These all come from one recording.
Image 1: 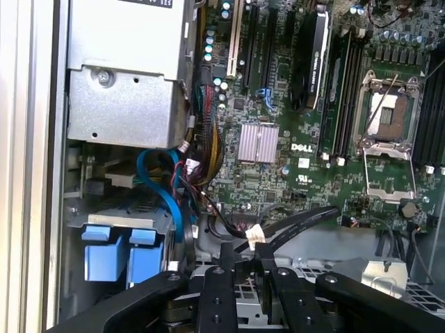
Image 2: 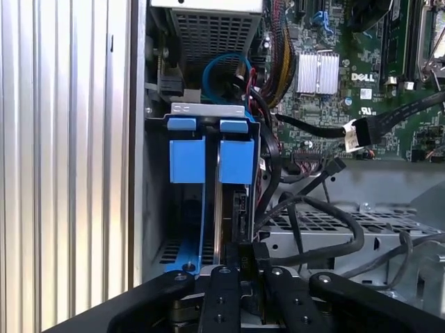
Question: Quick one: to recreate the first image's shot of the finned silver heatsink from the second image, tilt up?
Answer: yes

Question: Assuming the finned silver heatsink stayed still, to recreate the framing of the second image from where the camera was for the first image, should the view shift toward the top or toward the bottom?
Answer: toward the bottom

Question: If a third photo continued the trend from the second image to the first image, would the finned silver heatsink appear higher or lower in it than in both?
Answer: lower

